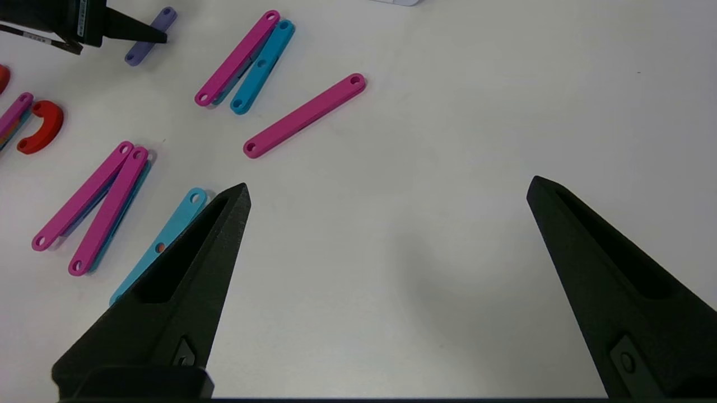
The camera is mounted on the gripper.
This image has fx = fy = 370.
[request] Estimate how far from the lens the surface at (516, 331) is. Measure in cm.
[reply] It's about 23.3cm away.
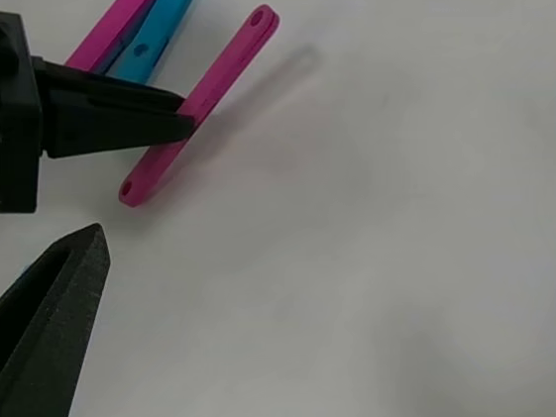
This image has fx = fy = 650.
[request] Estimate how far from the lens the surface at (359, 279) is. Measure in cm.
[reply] It's about 30.5cm away.
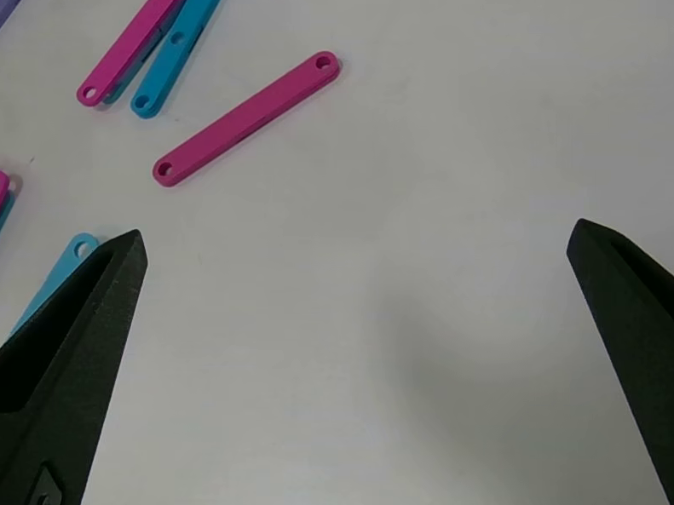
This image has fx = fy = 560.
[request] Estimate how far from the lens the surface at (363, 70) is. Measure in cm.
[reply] It's about 32.9cm away.
